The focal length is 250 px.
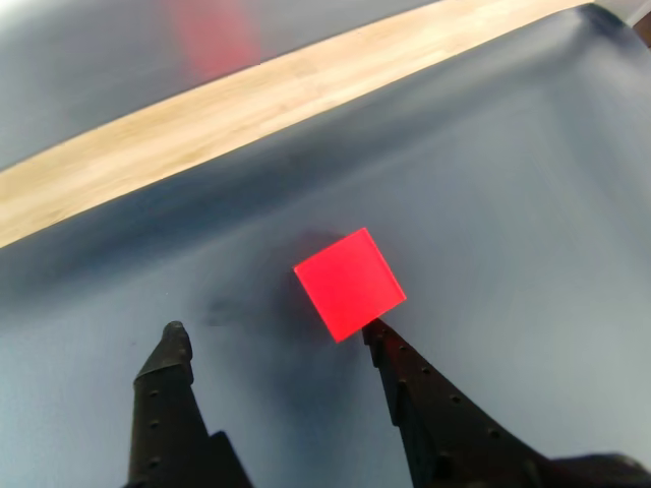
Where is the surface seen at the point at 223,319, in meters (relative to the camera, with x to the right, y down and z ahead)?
(-0.048, 0.038, 0.126)

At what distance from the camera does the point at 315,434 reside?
0.123m

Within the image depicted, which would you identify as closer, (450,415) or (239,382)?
(450,415)

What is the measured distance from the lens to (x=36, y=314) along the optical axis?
12.1cm

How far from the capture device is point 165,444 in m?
0.062

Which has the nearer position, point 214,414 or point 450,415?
point 450,415

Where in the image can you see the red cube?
(348, 284)

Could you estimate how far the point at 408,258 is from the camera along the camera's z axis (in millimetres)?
135

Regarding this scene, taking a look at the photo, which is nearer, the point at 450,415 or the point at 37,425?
the point at 450,415

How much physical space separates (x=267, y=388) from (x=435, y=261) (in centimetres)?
10.9

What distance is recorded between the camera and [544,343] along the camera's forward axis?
0.133 meters

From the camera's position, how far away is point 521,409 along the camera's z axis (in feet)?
0.421

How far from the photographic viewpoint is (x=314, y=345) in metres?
0.127

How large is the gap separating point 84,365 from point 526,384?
22.3cm

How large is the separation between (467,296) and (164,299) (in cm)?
15.7

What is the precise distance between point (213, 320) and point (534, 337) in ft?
0.553

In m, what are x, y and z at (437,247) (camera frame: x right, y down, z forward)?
(0.065, 0.002, 0.136)

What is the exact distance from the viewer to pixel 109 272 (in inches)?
4.92
